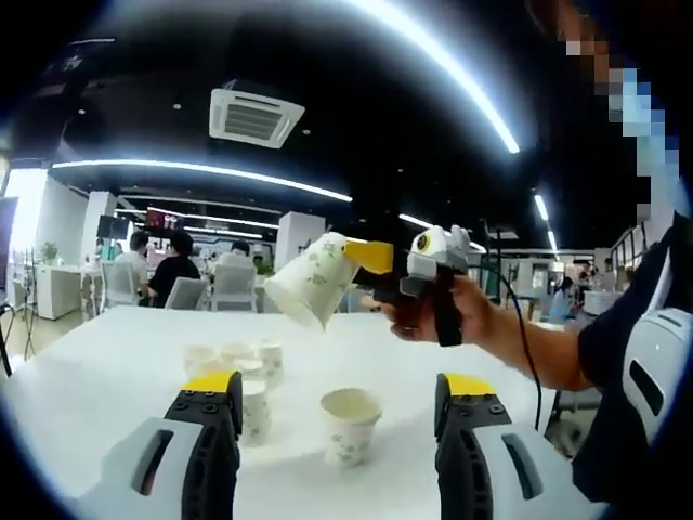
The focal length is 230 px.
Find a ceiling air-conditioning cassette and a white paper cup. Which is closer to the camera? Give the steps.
Ceiling air-conditioning cassette: pixel (251, 118), depth ≈ 187.0 cm
White paper cup: pixel (309, 287), depth ≈ 19.1 cm
Compare the depths: 19.1 < 187.0
Closer: white paper cup
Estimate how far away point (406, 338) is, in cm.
28.1
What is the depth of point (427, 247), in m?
0.29
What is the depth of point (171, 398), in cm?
26.8
